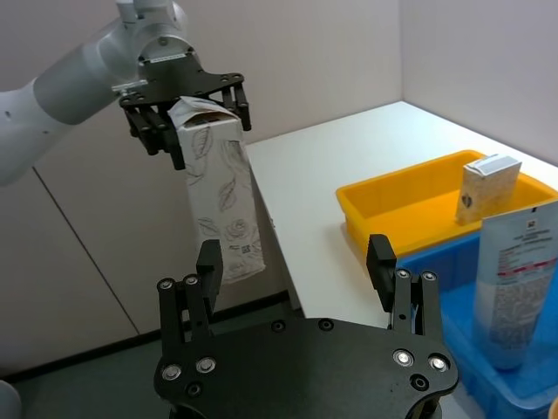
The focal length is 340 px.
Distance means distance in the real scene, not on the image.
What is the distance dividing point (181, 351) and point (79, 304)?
124.1cm

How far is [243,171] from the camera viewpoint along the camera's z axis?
221 millimetres

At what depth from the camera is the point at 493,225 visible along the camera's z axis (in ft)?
0.81

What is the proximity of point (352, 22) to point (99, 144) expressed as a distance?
0.72m

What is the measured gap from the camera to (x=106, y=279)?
1113mm

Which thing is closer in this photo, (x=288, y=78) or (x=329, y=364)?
(x=329, y=364)

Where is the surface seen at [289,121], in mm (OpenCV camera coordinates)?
(24, -245, 974)

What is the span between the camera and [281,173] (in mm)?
802

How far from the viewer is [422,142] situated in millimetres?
755

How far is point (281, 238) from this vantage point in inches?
23.26

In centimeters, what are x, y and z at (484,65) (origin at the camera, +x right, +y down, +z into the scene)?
(38.9, -27.3, 64.7)

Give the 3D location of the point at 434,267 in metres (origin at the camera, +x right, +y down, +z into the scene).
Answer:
(0.174, 0.067, 0.385)

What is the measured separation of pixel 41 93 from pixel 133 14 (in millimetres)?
172

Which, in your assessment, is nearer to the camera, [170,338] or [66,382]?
[170,338]

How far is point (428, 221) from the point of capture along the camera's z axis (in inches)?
20.62

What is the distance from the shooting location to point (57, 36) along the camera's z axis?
76.4 centimetres

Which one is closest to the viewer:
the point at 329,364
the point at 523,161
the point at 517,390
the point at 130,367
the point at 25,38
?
the point at 329,364

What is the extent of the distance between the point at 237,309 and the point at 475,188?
42.73 inches

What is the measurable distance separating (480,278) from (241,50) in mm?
779

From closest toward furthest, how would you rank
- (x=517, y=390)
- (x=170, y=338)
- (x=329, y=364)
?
(x=329, y=364), (x=170, y=338), (x=517, y=390)

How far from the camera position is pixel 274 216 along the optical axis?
0.66 m

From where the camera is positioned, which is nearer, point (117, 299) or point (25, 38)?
point (25, 38)

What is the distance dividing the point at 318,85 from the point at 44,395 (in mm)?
1421
